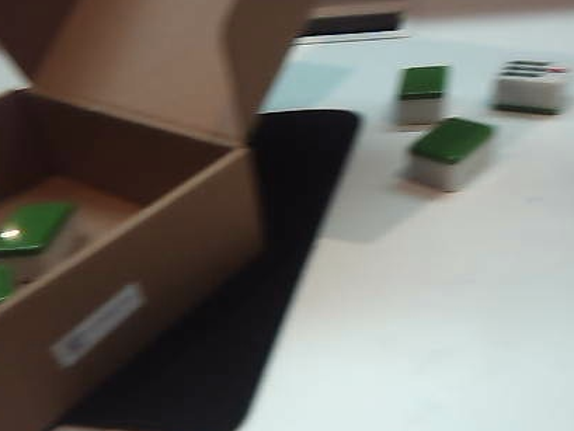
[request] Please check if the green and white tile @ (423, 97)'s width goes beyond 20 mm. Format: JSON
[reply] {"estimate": true}
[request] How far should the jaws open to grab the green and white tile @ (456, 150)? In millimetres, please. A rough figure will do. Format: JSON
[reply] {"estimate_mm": 47}
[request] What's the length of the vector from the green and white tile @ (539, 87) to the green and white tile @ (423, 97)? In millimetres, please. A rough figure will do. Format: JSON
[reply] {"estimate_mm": 72}
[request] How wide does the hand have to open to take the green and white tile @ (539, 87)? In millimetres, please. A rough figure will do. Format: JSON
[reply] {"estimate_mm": 42}
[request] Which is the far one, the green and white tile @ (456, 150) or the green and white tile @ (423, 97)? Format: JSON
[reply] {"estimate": "green and white tile @ (423, 97)"}
